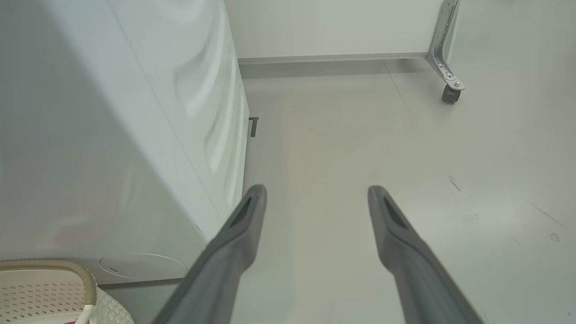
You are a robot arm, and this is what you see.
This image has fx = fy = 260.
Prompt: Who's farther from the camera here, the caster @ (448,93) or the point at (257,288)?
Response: the caster @ (448,93)

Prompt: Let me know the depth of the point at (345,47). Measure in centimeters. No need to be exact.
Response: 77 cm

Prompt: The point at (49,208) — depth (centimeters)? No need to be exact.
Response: 25 cm

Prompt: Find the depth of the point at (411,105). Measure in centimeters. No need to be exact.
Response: 72 cm

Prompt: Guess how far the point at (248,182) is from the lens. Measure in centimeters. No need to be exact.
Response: 56 cm

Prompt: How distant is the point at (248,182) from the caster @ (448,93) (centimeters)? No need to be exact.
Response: 59 cm

